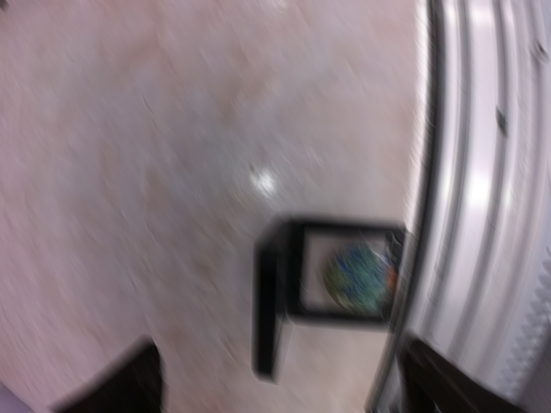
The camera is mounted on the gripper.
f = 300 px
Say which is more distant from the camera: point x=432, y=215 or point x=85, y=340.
point x=85, y=340
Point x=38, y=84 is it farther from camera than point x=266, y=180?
Yes
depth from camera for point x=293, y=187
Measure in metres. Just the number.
0.189
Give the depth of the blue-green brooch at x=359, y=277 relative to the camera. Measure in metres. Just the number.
0.175
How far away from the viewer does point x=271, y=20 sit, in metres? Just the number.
0.176
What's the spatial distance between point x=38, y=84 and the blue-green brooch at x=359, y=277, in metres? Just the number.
0.342
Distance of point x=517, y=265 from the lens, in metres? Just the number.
0.162
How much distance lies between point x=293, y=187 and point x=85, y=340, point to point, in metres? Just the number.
0.275
